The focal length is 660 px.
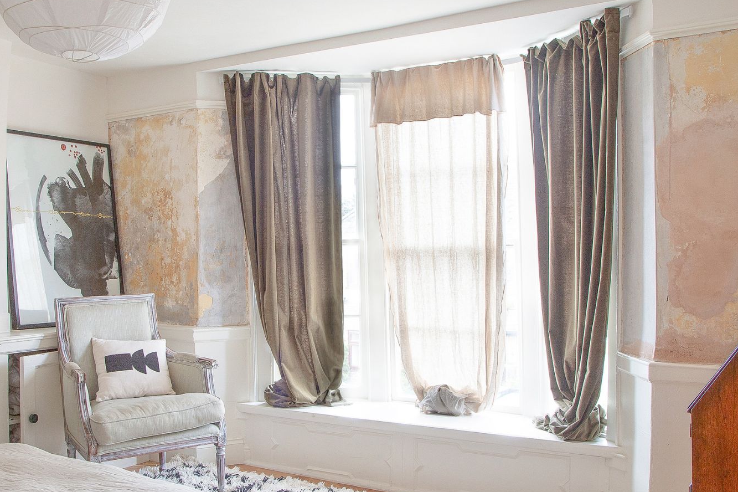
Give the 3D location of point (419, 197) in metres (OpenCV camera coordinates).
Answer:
(0.30, -0.29, 4.03)

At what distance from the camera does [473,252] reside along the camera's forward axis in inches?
154

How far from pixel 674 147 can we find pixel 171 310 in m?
2.96

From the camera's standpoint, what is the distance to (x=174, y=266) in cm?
412

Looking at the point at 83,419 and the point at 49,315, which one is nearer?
the point at 83,419

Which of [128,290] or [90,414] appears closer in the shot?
[90,414]

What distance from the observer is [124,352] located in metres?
3.56

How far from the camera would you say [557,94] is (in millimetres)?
3549

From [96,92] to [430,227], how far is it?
2431 millimetres

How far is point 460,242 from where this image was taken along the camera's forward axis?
3.93m

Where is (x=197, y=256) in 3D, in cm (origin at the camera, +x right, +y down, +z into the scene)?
(-107, 7, 403)

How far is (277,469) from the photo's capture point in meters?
3.99

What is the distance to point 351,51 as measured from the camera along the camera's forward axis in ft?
12.6

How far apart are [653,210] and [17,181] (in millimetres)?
3405

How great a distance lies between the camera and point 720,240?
2937 mm

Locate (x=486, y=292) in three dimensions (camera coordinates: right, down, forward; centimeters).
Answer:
(67, 27, 383)

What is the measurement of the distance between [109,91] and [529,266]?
2994 mm

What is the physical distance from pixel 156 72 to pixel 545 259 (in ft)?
8.88

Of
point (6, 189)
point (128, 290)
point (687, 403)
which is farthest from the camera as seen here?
point (128, 290)

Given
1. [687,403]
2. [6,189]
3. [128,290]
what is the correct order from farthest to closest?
[128,290] > [6,189] > [687,403]

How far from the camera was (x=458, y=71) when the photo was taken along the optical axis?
13.0ft

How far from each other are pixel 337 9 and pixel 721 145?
6.10ft

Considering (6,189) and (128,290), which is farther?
(128,290)
